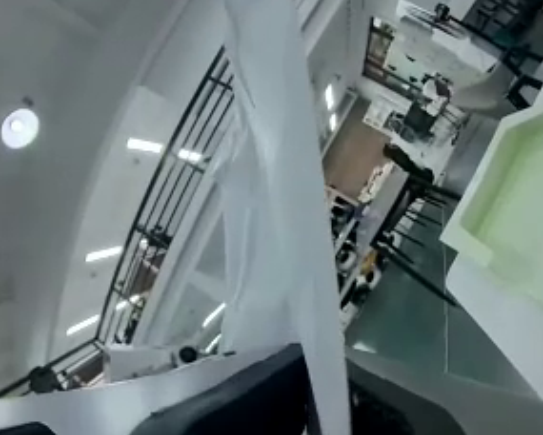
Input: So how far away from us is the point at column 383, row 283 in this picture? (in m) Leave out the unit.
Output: 3.37
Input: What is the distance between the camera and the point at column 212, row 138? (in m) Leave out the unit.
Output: 4.13
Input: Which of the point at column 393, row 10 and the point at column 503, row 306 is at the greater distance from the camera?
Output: point at column 393, row 10
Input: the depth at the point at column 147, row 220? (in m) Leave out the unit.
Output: 4.54
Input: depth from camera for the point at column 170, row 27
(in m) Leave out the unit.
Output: 4.19
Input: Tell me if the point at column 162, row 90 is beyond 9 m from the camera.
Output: No
